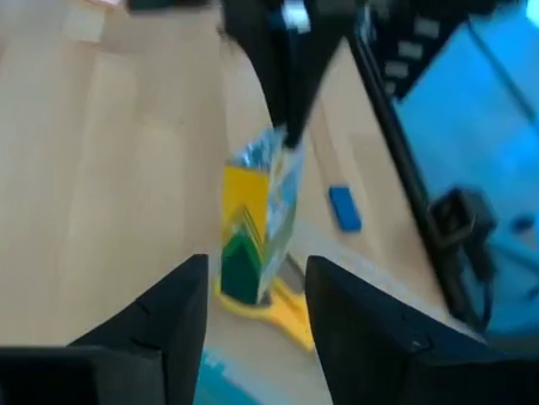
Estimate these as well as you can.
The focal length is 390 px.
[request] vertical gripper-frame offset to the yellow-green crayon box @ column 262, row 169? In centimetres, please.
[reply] Up by 0.2 cm
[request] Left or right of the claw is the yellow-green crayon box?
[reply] Right
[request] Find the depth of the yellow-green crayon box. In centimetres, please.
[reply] 21.3 cm
